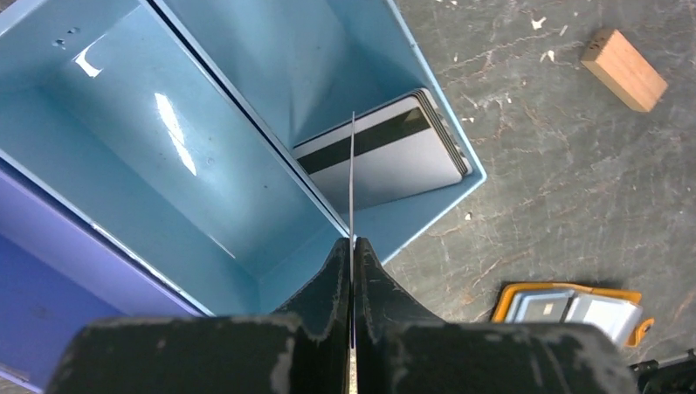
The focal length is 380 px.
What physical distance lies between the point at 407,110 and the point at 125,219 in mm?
137

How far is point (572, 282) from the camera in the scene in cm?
34.6

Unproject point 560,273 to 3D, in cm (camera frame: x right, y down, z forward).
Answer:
(19.4, 7.0, 33.8)

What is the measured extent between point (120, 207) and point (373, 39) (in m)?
0.14

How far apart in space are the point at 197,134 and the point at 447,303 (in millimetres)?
230

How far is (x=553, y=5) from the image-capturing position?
0.807 feet

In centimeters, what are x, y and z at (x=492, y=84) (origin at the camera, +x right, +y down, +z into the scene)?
(9.9, -7.7, 25.4)

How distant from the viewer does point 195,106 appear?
204 mm

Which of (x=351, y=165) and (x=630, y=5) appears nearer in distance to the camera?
(x=351, y=165)

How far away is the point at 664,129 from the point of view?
1.024ft

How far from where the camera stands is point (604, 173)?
1.017 feet

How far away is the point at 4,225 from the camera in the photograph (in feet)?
0.66

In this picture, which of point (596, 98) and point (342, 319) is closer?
point (342, 319)

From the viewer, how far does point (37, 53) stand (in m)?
0.15

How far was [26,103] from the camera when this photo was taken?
166mm

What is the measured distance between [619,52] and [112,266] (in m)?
0.36

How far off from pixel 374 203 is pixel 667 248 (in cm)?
34.1

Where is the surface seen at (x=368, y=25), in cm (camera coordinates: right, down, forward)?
(1.0, -8.2, 18.0)

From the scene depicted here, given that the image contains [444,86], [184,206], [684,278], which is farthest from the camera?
[684,278]

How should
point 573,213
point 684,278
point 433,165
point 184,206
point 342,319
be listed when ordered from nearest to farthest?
point 342,319
point 433,165
point 184,206
point 573,213
point 684,278

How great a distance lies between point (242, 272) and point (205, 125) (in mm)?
93

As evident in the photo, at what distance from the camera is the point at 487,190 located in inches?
11.14

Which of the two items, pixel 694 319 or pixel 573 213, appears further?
pixel 694 319
